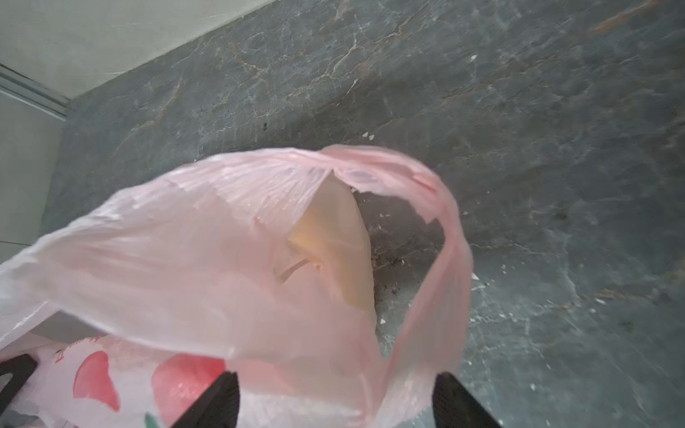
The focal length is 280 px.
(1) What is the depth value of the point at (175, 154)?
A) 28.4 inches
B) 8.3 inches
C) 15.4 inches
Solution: C
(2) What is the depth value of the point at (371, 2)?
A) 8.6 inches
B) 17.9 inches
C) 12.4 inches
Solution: C
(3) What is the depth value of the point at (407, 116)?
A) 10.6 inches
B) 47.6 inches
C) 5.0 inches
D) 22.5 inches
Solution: A
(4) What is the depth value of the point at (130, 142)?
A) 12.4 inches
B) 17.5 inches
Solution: B
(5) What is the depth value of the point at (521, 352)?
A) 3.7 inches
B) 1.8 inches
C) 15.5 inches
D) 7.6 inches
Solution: D
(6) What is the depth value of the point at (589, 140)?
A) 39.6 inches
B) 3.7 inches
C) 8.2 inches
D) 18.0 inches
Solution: C
